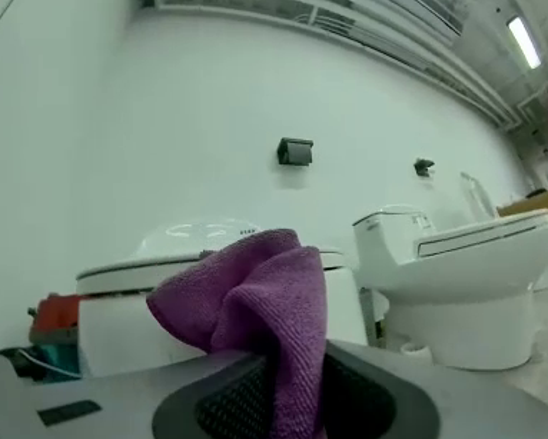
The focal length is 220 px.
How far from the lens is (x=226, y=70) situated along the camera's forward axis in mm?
1281

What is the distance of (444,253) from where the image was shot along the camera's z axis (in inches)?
20.84

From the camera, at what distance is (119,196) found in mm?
889

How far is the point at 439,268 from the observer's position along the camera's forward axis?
1.778 feet

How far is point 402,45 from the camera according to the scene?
176.2 centimetres

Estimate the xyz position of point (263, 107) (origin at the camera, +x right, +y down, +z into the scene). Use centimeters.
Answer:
(-7.0, -68.1, 125.2)

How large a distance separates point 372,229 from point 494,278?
1.565ft

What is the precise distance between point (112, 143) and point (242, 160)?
0.677 meters

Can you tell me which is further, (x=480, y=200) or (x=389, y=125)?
(x=389, y=125)

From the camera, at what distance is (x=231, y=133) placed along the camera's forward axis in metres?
1.137

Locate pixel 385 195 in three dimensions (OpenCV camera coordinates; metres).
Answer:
(0.728, -0.167, 1.303)

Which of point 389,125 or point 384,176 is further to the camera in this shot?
point 389,125

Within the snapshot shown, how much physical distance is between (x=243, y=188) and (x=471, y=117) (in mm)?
3722

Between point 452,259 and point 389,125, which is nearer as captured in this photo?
point 452,259

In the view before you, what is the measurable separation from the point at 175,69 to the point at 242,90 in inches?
18.16

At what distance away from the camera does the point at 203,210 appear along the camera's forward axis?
3.195ft

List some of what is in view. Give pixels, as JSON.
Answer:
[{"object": "toilet", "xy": [129, 313]}, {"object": "cloth", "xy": [253, 293]}]

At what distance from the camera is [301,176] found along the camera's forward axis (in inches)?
45.85
